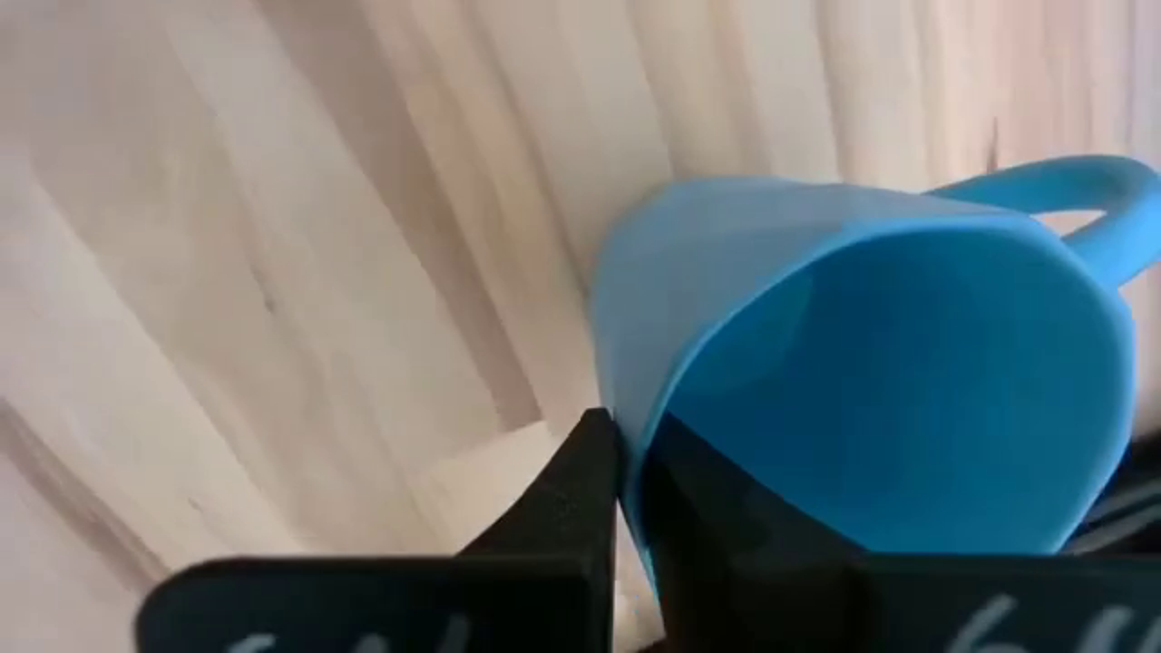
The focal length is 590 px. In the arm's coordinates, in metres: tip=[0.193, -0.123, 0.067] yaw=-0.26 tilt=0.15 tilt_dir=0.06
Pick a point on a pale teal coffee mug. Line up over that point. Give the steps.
Pale teal coffee mug: at (877, 334)
Spot straight below the gripper: (574, 311)
Error right in the picture ≈ 0.066 m
Error up in the picture ≈ 0.007 m (as if seen from straight overhead; perspective puts the point's pixel below the landing spot)
Picture right, in the arm's axes = (cos(yaw), sin(yaw)) = (cos(-0.26), sin(-0.26)) = (0.966, -0.257)
Picture up, in the arm's axes = (-sin(yaw), cos(yaw)) = (0.257, 0.966)
Move = error right × picture right + error up × picture up = 0.066 × (0.966, -0.257) + 0.007 × (0.257, 0.966) = (0.066, -0.010) m
Target = tip + move = (0.193, -0.123) + (0.066, -0.010) = (0.259, -0.133) m
Length of the move = √(0.066² + (-0.010)²) = 0.067 m
Lined up before the move (within 0.02 m)? 0.067 ≥ 0.02, so no
